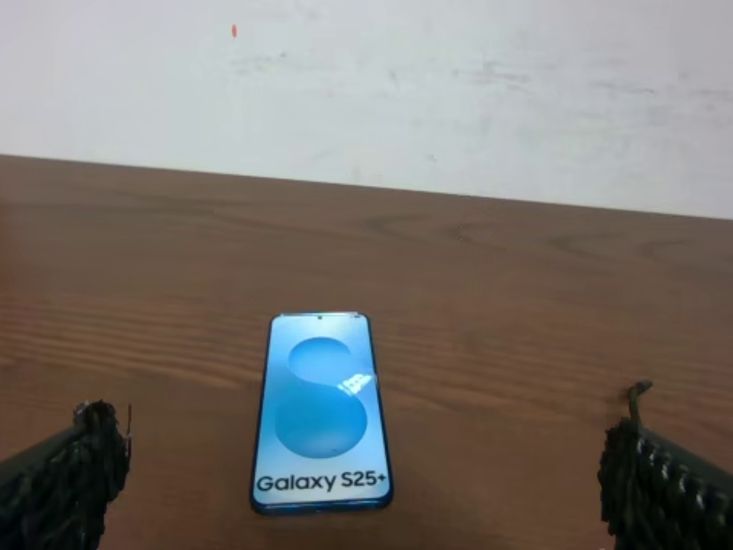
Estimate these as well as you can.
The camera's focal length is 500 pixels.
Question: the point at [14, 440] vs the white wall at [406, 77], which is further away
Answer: The white wall at [406, 77]

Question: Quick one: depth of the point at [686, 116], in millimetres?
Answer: Around 547 mm

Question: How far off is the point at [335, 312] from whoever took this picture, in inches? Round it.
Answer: Around 16 in

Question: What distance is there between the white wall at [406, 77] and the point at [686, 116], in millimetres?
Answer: Around 313 mm

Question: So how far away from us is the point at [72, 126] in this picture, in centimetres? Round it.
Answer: Around 60 cm

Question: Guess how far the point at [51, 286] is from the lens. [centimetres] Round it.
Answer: Around 41 cm

